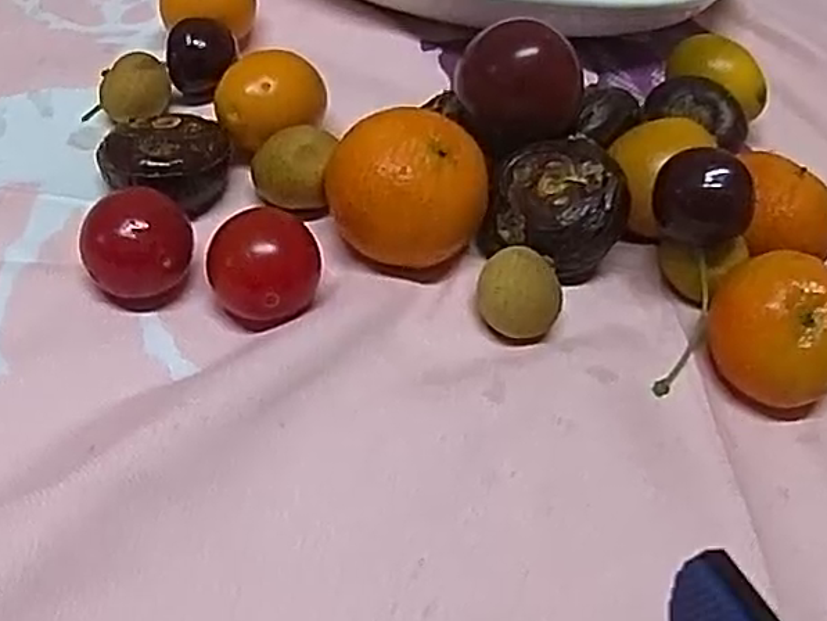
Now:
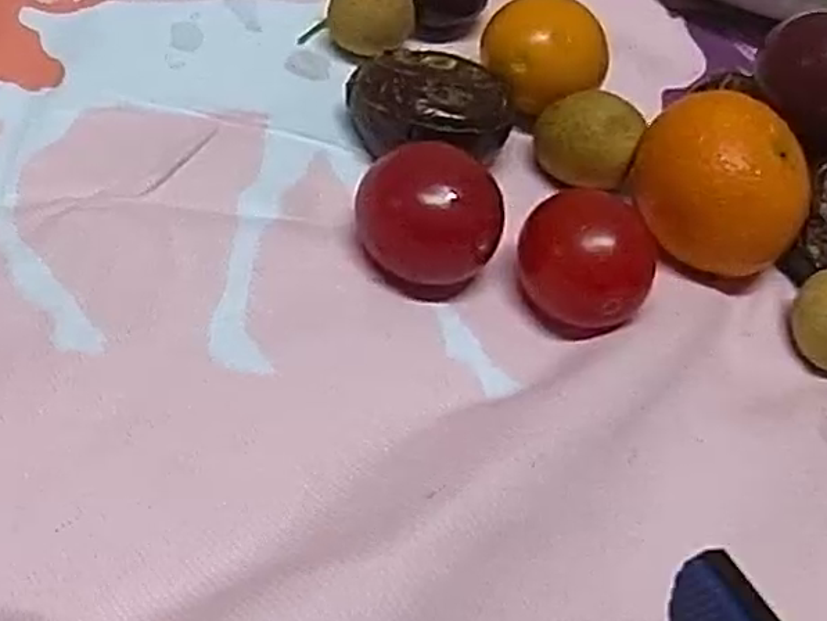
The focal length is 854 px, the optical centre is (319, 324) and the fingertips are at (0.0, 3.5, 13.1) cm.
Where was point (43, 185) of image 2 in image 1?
out of view
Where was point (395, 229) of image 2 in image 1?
[100, 259]
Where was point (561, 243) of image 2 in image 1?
[233, 254]
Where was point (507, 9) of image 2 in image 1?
[235, 69]
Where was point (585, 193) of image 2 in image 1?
[267, 211]
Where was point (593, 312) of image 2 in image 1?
[259, 307]
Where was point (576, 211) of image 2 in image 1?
[251, 227]
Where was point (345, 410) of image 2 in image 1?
[57, 398]
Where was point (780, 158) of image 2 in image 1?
[439, 157]
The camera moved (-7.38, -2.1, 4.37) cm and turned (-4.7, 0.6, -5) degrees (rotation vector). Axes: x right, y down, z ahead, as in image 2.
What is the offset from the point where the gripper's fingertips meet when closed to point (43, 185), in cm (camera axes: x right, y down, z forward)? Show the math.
Same point in image 1: out of view, so can't triangulate
Depth: about 19.0 cm
Right of the camera: about -6.4 cm
Down from the camera: about -3.3 cm
Offset = (right, down, depth) - fingertips = (-6.4, -3.3, 19.0) - (0.0, 3.5, 13.1) = (-6.4, -6.8, 5.9) cm
Is that point where the fingertips would close? no
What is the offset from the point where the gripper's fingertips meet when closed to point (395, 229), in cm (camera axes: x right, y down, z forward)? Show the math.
Same point in image 1: (100, 259)
Lens distortion: small
Corrected for the turn = (100, 259) rotated by (4.7, -0.6, 5) degrees = (98, 168)
Shift in x = 98 - 395 = -297 px
Pixels from centre = 98 - 319 = -221 px
Depth = (focal length * move right - pixels from centre * move ahead) / shift = (854 * (-7.38) - (-221) * 4.37) / (-297) = (-6302.52 - (-965.77)) / (-297) = -5336.75 / (-297) = 18.0 cm
Right of the camera = (x - centre x) * depth / focal length = (395 - 319) * 18.0 / 854 = 1.6 cm
Down from the camera = (y - centre y) * depth / focal length = (229 - 324) * 18.0 / 854 = -2.0 cm
Offset = (right, down, depth) - fingertips = (1.6, -2.0, 18.0) - (0.0, 3.5, 13.1) = (1.6, -5.5, 4.9) cm
Is that point where the fingertips would close? no
